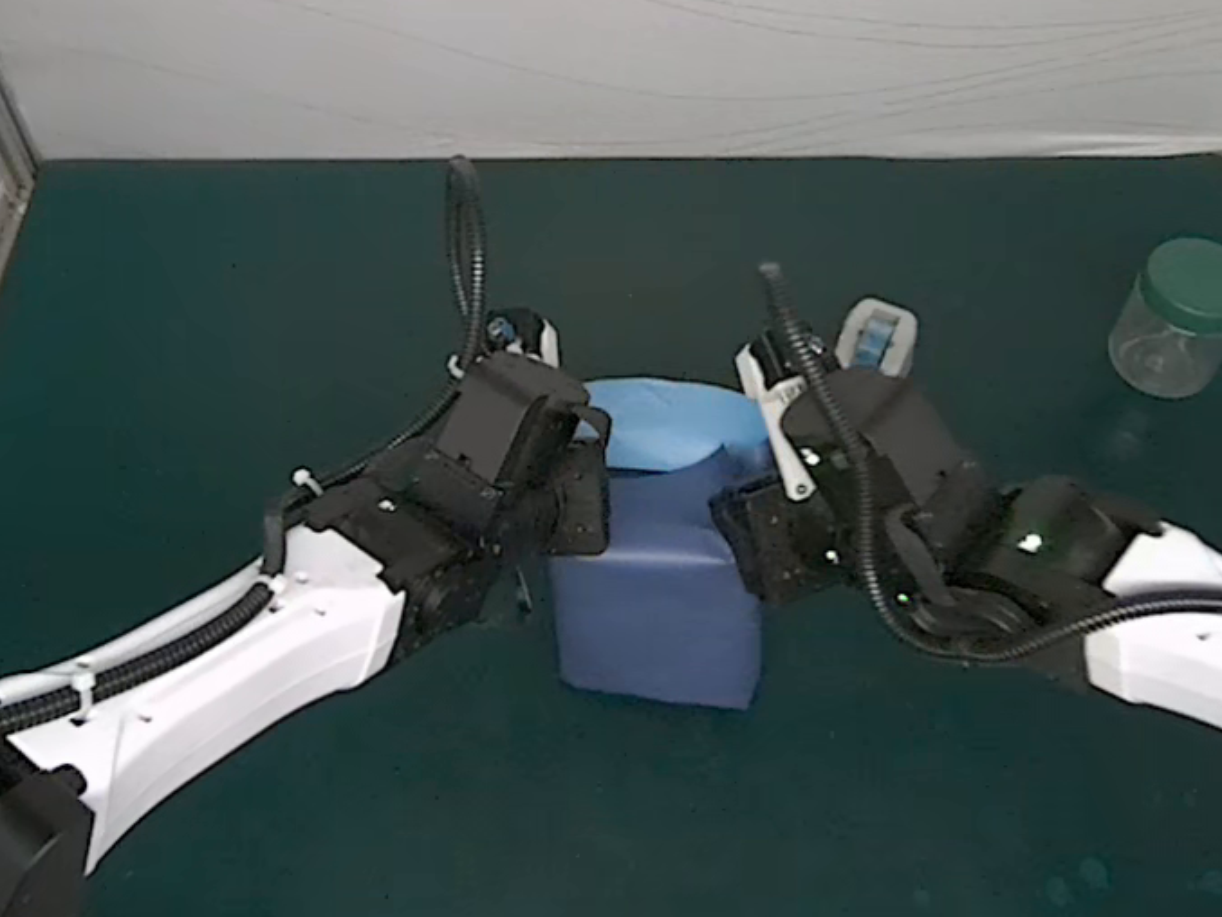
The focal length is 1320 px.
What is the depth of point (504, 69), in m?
1.22
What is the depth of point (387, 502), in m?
0.64
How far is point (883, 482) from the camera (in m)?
0.60
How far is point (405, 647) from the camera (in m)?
0.61
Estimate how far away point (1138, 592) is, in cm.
54.6
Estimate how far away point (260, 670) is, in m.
0.53
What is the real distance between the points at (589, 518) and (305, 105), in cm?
60.6
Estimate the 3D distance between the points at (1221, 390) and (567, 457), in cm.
64.4
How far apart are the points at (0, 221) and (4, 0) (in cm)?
22.3
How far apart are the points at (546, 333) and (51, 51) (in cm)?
62.0
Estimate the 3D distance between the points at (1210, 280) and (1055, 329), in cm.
12.6
